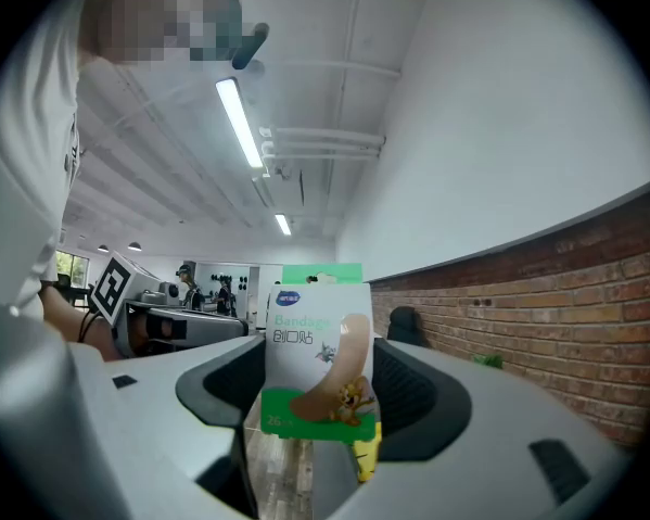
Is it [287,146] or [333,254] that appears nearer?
[287,146]

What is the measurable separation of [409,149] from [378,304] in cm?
173.6

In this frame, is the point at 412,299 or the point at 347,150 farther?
the point at 347,150

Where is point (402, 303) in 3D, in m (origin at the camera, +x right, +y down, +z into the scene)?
(0.733, 0.413, 1.446)

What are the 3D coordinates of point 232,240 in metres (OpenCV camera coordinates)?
(-3.229, -0.685, 5.248)

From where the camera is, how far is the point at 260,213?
14.467ft

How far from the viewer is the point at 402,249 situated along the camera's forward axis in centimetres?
124.6

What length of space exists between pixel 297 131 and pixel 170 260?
6.910 metres

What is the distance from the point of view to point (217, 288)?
612.6cm

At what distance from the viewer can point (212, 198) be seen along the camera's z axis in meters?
3.611

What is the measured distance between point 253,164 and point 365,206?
1.648m

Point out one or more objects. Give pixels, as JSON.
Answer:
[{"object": "bandage box", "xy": [315, 360]}]

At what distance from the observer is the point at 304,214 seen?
3.906 meters

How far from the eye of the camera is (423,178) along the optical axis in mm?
920

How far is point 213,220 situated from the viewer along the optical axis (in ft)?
16.539

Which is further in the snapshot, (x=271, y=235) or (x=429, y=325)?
(x=271, y=235)

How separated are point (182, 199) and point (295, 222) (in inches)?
128.76

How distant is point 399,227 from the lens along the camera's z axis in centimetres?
128.3
